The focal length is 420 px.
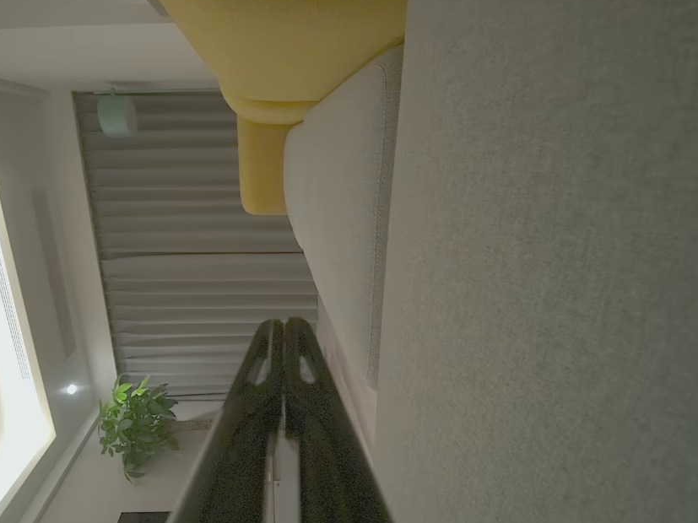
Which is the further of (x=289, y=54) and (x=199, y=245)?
(x=199, y=245)

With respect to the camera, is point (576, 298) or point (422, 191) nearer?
point (576, 298)

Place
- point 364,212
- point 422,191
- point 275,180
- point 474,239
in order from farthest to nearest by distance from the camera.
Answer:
1. point 275,180
2. point 364,212
3. point 422,191
4. point 474,239

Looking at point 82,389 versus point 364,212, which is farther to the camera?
point 82,389

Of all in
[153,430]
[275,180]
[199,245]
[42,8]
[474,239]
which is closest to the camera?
[474,239]

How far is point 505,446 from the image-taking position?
0.214 m

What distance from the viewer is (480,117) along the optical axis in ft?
0.813

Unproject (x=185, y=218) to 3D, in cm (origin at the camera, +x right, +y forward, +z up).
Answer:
(-151.8, 373.3, 40.5)

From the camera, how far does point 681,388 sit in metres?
0.135

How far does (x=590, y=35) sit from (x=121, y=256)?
417.7cm

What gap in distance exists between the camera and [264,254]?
3.939 meters

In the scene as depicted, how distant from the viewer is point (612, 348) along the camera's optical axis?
15.9 cm

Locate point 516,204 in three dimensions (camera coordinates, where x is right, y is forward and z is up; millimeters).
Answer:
(77, 213, 26)

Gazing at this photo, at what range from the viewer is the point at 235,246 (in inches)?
152.52

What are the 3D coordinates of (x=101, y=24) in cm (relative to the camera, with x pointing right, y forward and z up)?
(-97.2, 157.1, 94.4)

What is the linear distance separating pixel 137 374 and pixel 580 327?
4.598 meters

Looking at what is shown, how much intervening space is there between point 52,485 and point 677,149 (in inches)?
158.21

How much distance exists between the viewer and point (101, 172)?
350.8 centimetres

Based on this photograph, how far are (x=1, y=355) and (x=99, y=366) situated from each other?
1.419m

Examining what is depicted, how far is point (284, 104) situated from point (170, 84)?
208.7 cm

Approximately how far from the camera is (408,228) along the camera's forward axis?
1.181 feet

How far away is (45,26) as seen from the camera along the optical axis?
5.019 ft

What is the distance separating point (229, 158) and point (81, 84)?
127.2 centimetres
